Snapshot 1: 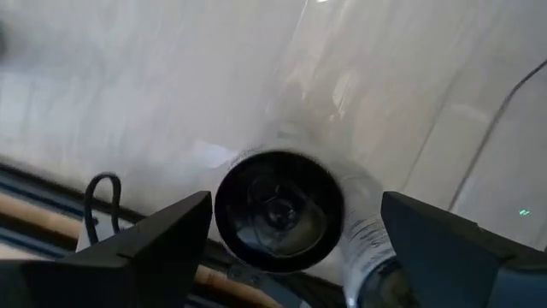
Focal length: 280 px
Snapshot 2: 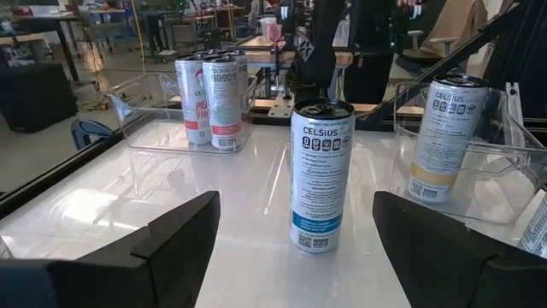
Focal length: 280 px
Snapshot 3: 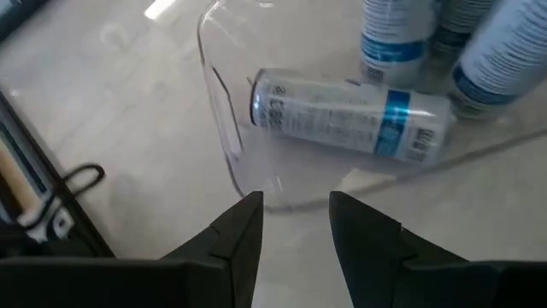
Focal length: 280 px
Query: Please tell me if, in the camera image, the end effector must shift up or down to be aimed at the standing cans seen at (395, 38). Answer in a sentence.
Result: To aim directly at the standing cans seen at (395, 38), the end effector must shift, in its own camera frame, up.
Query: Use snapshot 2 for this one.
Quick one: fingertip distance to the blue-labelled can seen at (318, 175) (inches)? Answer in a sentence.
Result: The separation between the fingertips and the blue-labelled can seen at (318, 175) measures 5.7 in.
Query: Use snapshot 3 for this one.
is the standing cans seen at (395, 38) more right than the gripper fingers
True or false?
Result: True.
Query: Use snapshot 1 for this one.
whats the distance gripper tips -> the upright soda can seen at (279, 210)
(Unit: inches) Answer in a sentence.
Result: Measured at the fingertips, my distance to the upright soda can seen at (279, 210) is 0.3 in.
